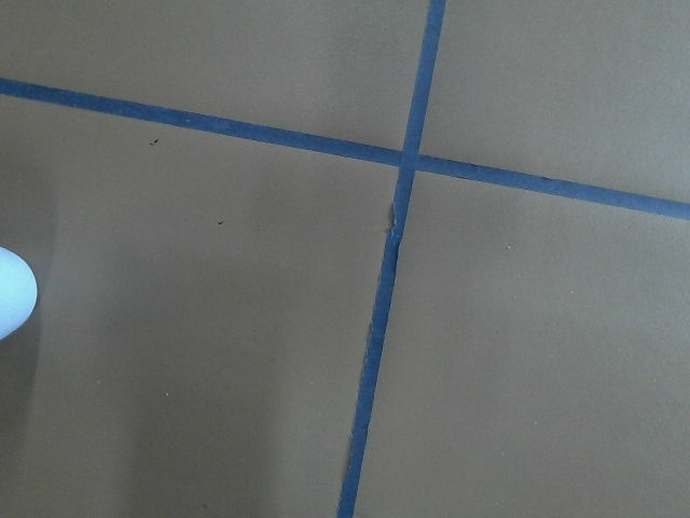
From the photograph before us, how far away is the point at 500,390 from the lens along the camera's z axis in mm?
317

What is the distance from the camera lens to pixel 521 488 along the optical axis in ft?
1.041

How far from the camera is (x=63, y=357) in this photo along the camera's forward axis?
31.0cm

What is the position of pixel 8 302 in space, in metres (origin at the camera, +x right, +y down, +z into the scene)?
(-0.187, 0.025, 0.275)

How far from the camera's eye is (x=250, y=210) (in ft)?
1.028

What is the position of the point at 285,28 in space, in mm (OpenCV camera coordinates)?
(-39, -144, 314)

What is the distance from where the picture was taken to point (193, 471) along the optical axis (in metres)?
0.312

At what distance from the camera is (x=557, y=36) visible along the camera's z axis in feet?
1.046

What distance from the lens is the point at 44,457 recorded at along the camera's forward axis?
31.0 centimetres

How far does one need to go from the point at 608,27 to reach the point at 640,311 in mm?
184

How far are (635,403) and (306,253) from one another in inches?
9.13

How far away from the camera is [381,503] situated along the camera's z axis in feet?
1.034

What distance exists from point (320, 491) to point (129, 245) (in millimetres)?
195

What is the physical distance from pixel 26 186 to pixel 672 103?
1.357 feet

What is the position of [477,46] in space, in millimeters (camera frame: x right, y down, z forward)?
(83, -134, 317)

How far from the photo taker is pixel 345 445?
31.5 cm

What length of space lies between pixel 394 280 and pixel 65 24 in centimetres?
26.1

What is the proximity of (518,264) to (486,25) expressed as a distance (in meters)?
0.154
